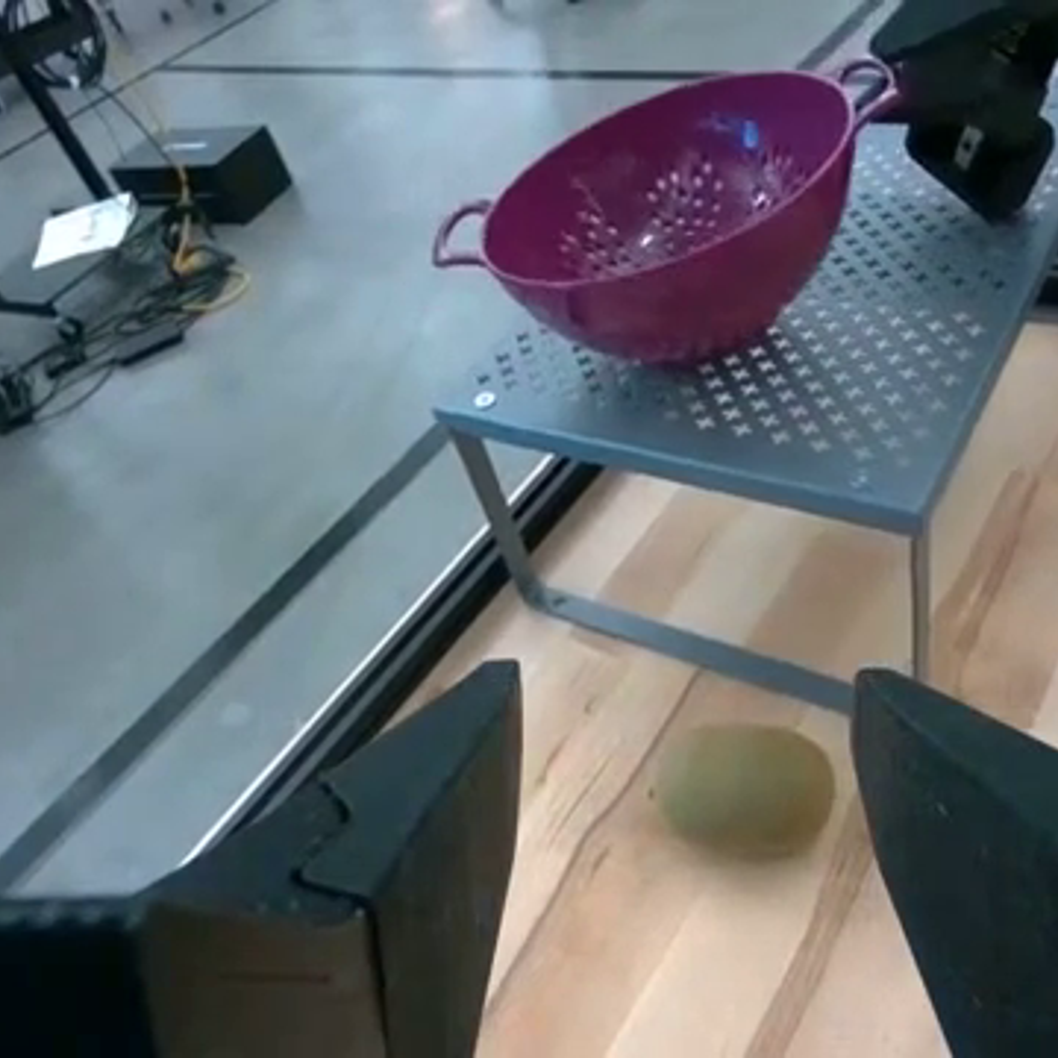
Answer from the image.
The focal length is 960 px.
Q: To look directly at the kiwi, should a person facing the camera head-on turn right or left?
A: left
Q: If a horizontal line swept down the image from its top edge, which would it touch first, the colander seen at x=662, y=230 or the kiwi?
A: the colander
Q: Pulling the kiwi to centre it in the picture: is the trailing edge its left or right side?
A: right
